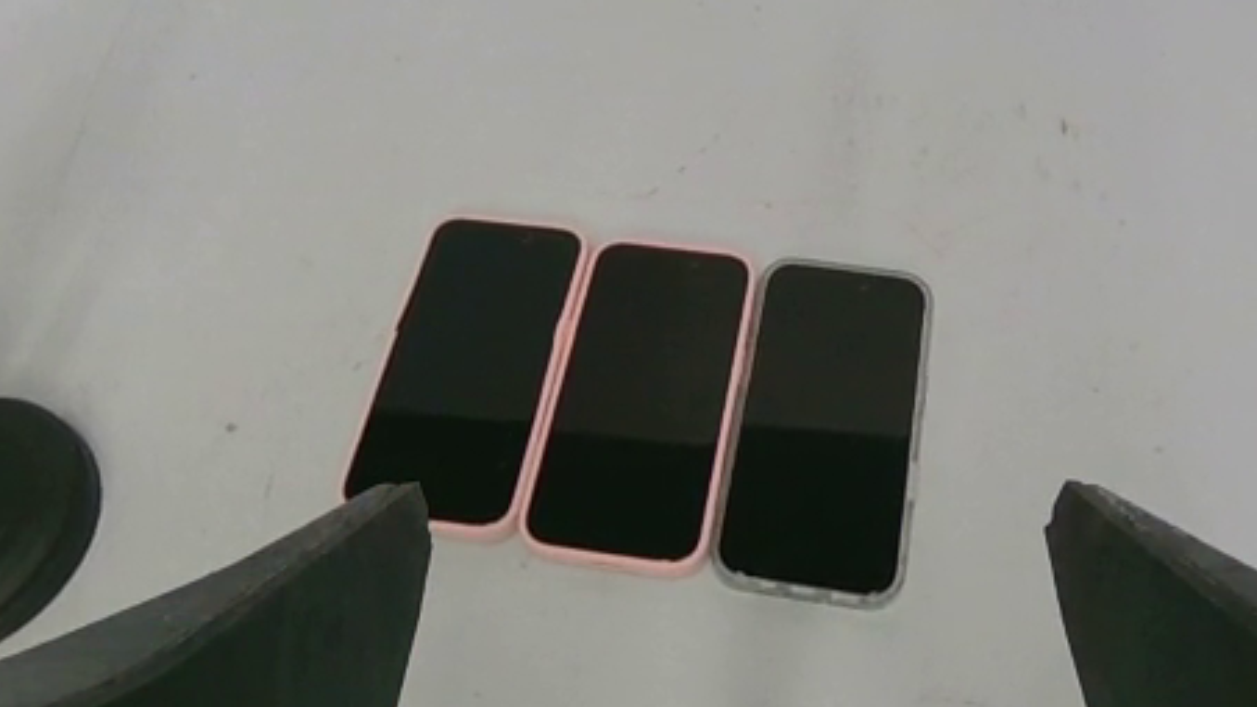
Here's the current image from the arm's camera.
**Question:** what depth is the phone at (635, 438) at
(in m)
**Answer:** 0.445 m.

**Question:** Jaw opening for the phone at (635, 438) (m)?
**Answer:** 0.071 m.

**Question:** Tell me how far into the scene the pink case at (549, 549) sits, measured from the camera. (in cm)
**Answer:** 42.4 cm.

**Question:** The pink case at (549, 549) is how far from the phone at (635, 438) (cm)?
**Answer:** 5.7 cm.

